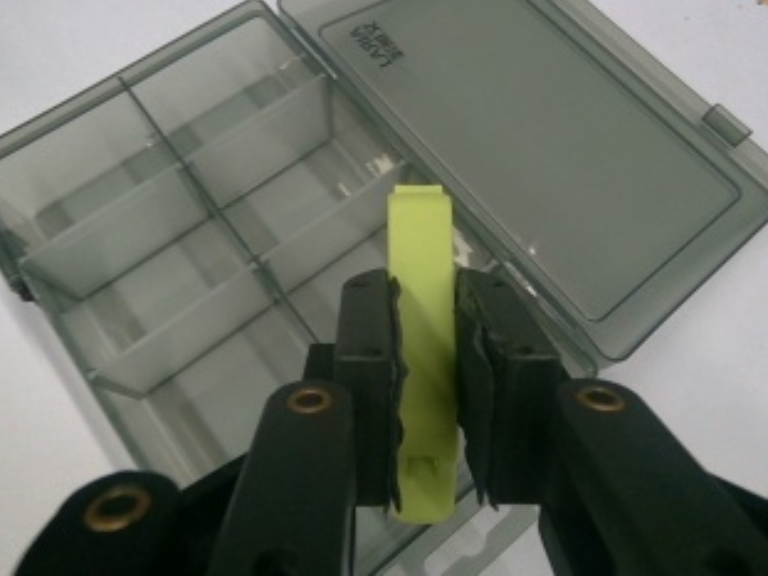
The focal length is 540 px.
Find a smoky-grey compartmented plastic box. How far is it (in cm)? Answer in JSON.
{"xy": [181, 199], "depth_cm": 20.6}
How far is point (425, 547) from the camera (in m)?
0.15
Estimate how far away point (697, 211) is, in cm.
22.8
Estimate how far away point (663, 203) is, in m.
0.23
